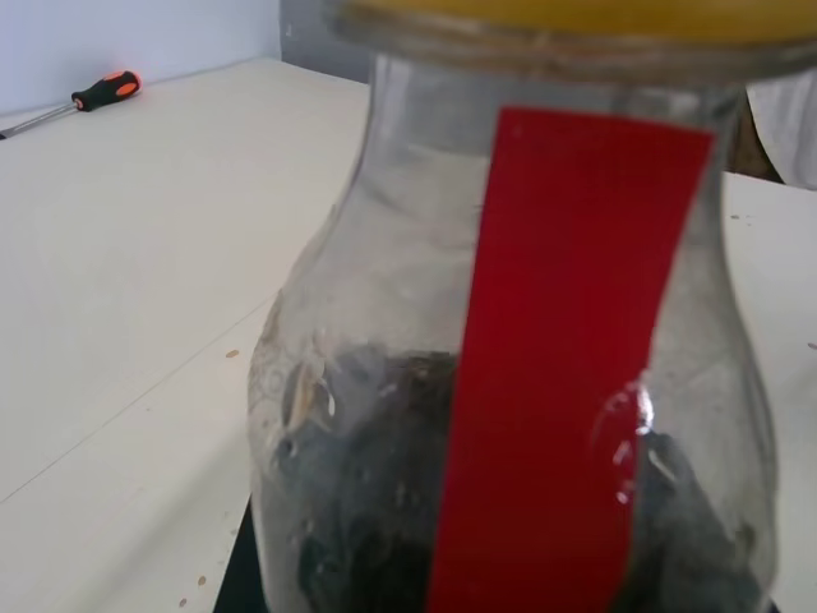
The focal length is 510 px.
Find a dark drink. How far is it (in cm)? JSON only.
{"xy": [382, 535], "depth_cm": 8.6}
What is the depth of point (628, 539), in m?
0.08
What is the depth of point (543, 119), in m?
0.07
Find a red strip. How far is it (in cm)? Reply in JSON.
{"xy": [562, 358], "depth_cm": 7.8}
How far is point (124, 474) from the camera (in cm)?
19.9
